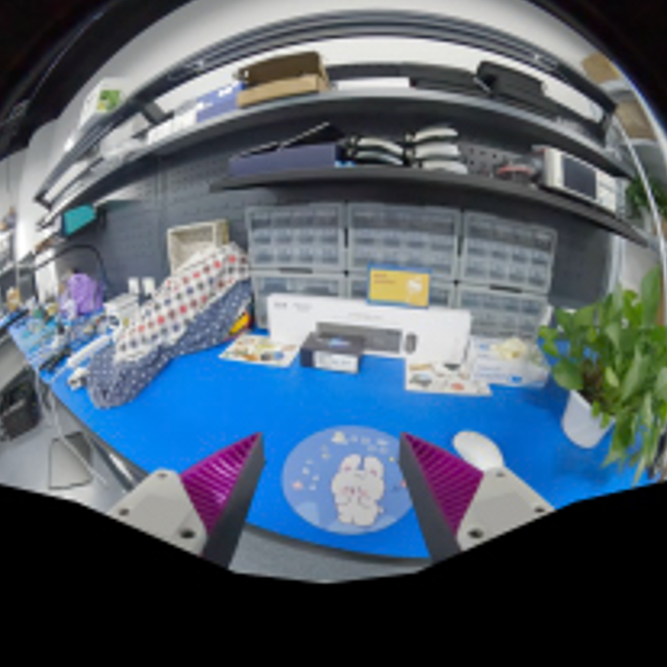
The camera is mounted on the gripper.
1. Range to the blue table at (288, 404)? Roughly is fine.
Around 559 mm
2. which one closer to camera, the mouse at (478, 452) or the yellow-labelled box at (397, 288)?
The mouse
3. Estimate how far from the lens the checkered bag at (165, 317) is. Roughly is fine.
Around 677 mm
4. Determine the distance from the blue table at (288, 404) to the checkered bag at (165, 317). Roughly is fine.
Around 430 mm
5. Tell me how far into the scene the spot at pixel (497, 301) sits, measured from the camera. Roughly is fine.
Around 648 mm
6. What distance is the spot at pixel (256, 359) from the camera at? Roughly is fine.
Around 719 mm
